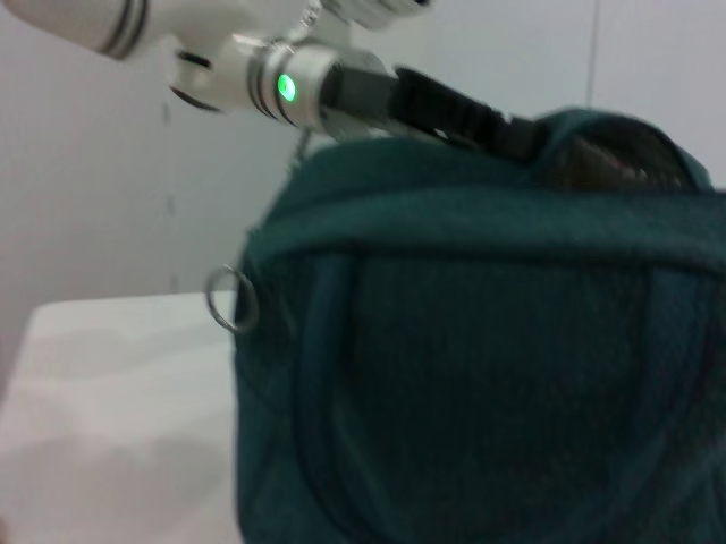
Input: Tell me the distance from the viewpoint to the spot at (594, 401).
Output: Depth: 27.2 cm.
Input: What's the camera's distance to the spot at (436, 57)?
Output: Around 108.9 cm.
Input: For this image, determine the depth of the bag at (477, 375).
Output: 27.4 cm from the camera.
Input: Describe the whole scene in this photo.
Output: A dark teal fabric bag fills much of the view, with a white surface behind it on the left and pale walls in the background. At the top, a white robot arm with a glowing green light and a dark gripper reaches toward the bag.
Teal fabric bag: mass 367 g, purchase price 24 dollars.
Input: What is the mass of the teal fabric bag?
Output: The teal fabric bag has a mass of 367 g.
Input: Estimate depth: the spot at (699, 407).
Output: Depth: 26.9 cm.
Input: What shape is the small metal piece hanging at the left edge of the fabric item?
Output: A round ring
